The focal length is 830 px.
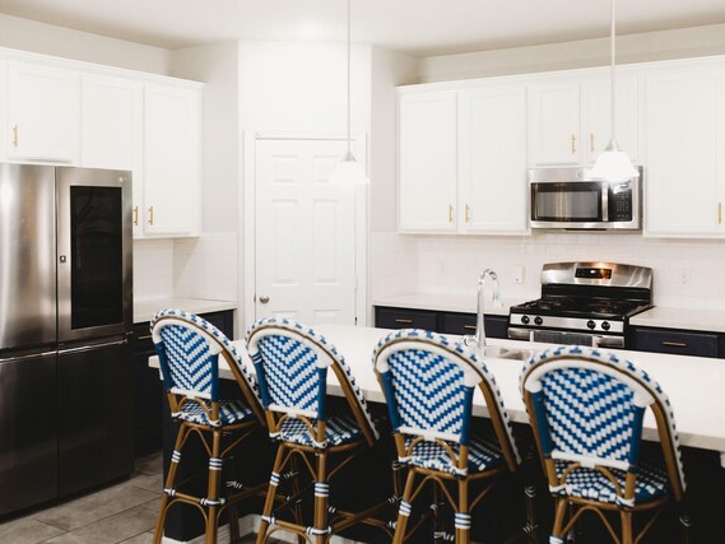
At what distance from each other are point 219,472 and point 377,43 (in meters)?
3.34

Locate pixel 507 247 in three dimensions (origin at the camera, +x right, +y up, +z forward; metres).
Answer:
(1.01, 0.17, 5.77)

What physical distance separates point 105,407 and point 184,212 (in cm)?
158

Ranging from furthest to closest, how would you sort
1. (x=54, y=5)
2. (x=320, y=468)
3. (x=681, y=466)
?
(x=54, y=5) > (x=320, y=468) > (x=681, y=466)

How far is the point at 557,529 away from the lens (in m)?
2.40

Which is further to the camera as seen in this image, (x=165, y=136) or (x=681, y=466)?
(x=165, y=136)

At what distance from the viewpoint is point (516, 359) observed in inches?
139

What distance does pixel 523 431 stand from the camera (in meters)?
2.90

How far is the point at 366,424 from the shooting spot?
2.92 m

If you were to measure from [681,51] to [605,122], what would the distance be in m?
0.67

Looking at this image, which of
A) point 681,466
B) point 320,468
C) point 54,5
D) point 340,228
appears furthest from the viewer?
point 340,228

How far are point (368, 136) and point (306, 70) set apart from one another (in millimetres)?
598

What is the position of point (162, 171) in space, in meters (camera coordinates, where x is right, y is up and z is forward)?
(-1.29, 0.65, 5.41)

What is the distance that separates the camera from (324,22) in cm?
502

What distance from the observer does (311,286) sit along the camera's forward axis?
5.59 meters

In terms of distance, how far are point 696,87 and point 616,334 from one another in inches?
59.0

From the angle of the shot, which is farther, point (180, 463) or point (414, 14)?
point (414, 14)

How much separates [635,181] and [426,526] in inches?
107

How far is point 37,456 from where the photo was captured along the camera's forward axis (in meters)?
4.14

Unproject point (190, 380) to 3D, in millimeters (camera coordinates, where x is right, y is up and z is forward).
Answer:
(-662, -417, 3223)

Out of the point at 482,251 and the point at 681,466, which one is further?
the point at 482,251

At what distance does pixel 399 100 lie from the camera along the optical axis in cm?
580

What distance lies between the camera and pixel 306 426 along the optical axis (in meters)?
2.95
